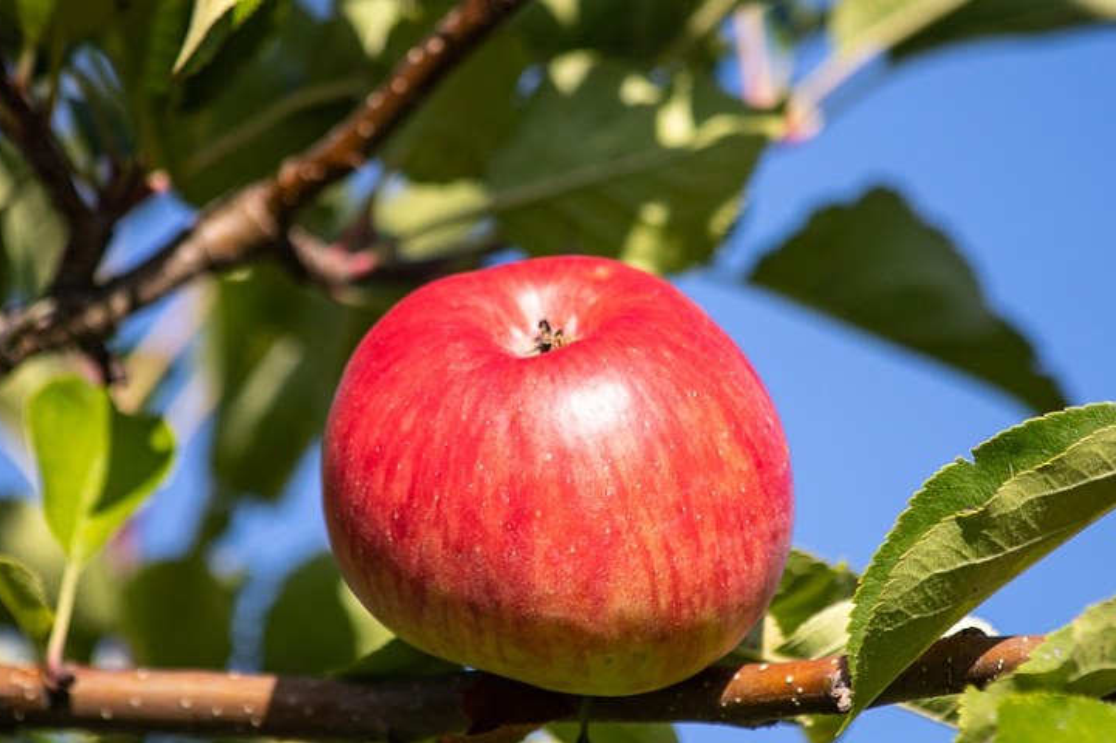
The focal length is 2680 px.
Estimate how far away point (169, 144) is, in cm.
55.9
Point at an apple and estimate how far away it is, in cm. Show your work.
Pixel: (559, 475)
Endpoints: (339, 390), (782, 565)
Size in the image = √((782 - 339)² + (565 - 390)²) = 476 px
Physical size ≈ 8.0 cm
Distance from the camera = focal length · physical size / size in the image = 2680 · 8.0 / 476 = 45.0 cm
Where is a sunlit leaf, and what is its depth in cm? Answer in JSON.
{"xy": [1008, 519], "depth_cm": 41.5}
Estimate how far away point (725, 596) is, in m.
0.450
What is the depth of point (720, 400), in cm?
45.6
